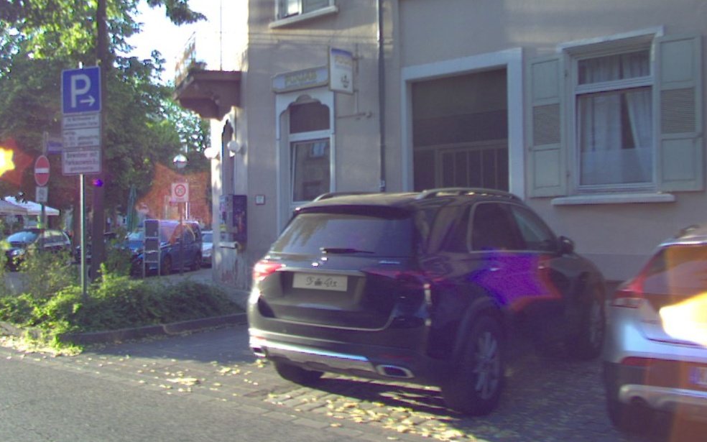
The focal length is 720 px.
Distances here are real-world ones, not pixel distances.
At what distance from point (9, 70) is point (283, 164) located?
23.2 m

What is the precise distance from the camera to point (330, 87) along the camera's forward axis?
14.3 m

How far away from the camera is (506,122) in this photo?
12648mm

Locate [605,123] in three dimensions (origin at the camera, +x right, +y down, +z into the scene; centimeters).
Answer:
(392, -150, 1205)

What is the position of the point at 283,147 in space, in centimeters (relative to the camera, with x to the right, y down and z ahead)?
(-148, -150, 1502)

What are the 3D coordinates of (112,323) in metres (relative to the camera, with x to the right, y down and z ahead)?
(-3.17, 1.32, 9.13)

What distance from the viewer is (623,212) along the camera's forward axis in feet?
37.5

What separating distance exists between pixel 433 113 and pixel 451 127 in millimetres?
440

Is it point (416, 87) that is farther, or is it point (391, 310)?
point (416, 87)

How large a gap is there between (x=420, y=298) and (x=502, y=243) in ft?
4.93

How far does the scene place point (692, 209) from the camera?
1093 centimetres

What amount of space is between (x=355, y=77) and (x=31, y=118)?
73.3 ft

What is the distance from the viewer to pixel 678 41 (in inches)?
431

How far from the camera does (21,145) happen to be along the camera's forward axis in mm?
29363

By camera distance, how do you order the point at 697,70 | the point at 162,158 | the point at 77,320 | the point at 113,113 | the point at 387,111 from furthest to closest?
1. the point at 162,158
2. the point at 113,113
3. the point at 387,111
4. the point at 697,70
5. the point at 77,320

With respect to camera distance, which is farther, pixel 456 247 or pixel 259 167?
pixel 259 167

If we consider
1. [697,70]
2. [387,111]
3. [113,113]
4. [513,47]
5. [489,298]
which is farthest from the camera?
[113,113]

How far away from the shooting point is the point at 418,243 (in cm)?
541

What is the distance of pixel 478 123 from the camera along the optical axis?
1287 centimetres

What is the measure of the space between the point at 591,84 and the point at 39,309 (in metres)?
8.99

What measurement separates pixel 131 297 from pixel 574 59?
774 centimetres

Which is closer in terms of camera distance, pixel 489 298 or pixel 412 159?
pixel 489 298

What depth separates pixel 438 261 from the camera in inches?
214
